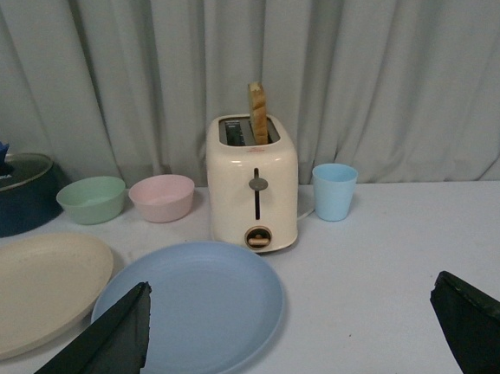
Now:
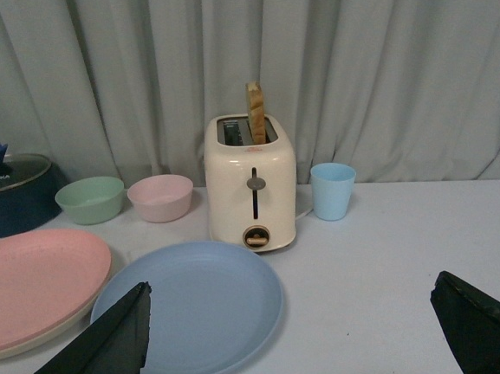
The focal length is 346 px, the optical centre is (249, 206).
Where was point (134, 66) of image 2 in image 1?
[136, 65]
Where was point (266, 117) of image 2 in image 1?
[268, 117]
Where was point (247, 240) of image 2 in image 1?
[249, 240]
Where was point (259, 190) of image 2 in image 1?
[261, 191]
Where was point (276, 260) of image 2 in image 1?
[278, 260]
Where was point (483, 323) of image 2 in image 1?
on the gripper
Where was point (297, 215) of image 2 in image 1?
[299, 215]
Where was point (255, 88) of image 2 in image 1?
[257, 89]
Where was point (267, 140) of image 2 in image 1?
[269, 141]
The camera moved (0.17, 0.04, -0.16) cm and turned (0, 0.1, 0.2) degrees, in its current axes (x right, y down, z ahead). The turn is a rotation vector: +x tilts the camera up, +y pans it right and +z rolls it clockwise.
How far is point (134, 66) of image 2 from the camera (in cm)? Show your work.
Same point in image 1: (136, 65)
Lens distortion: small
Without the rotation = (136, 65) rotated by (0, -0.1, -0.2) degrees = (135, 65)
Disparity in x = 135 - 134 = 1 px, too small to triangulate
Estimated depth ≈ 56.3 cm
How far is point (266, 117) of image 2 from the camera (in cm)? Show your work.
Same point in image 1: (268, 117)
Lens distortion: small
Without the rotation = (268, 117) rotated by (0, -0.1, -0.2) degrees = (267, 117)
Disparity in x = 267 - 266 = 1 px, too small to triangulate
Estimated depth ≈ 59.7 cm
